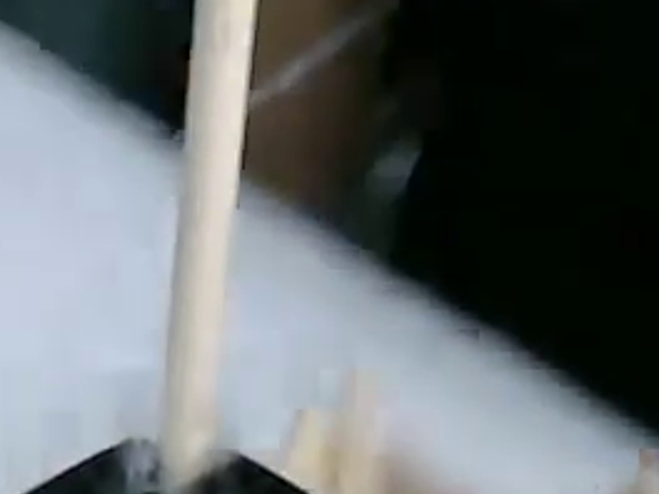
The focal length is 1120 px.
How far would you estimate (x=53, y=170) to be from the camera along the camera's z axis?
49.5 centimetres

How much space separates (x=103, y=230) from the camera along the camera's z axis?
479 millimetres

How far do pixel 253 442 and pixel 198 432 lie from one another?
0.966 ft

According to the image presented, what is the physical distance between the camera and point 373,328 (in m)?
0.486

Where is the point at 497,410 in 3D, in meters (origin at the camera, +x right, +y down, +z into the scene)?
(0.069, 0.068, 0.472)

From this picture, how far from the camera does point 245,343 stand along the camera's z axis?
46.0cm

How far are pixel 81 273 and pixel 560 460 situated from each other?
21.0cm

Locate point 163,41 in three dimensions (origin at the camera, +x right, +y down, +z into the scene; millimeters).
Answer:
(-192, -239, 1302)

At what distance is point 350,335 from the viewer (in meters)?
0.479

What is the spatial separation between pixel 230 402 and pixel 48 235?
109mm

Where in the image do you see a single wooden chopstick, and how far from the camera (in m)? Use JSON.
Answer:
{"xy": [220, 68], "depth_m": 0.127}

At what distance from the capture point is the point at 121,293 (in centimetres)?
45.9

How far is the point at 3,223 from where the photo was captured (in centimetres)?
46.7

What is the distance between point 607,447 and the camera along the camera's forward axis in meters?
0.474
